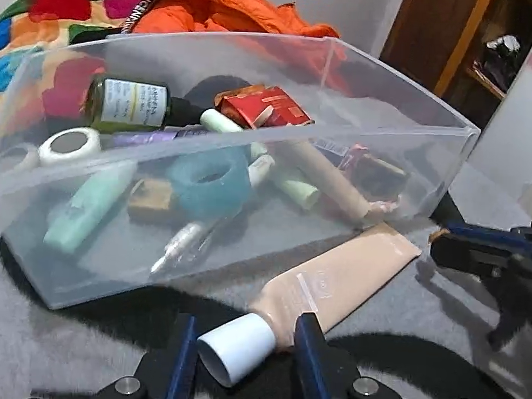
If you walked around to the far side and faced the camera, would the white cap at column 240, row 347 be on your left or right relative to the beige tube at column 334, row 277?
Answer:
right
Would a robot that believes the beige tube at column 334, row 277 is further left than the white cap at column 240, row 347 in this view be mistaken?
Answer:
yes
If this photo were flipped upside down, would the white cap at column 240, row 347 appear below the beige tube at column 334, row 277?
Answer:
no
